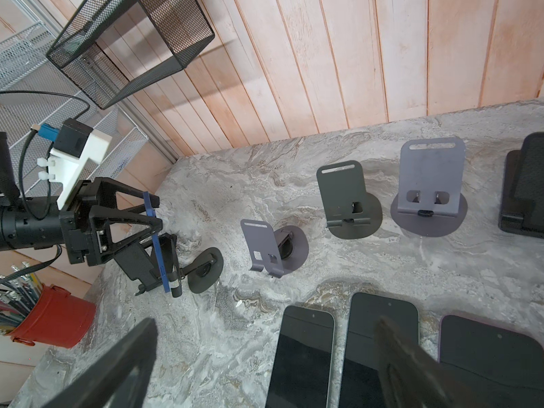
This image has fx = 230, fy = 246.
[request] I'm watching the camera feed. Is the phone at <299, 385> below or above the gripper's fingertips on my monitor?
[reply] Below.
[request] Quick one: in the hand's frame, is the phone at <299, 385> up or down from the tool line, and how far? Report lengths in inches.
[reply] 8.4 in down.
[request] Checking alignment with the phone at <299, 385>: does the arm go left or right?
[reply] Right.
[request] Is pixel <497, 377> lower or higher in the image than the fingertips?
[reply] Lower.
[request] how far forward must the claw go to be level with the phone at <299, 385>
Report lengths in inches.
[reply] 3.4 in.
